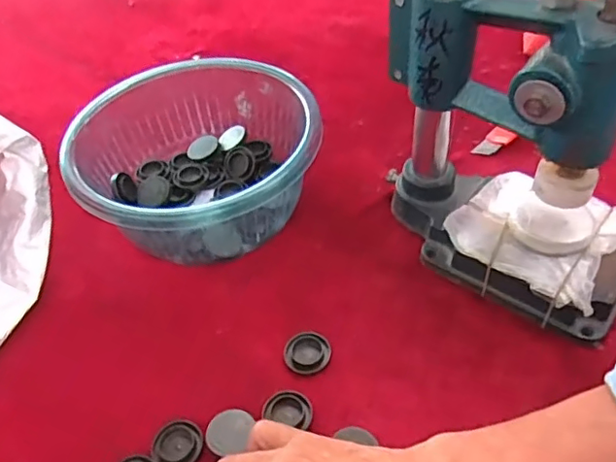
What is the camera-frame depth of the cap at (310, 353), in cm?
40.9
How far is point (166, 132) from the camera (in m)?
0.455
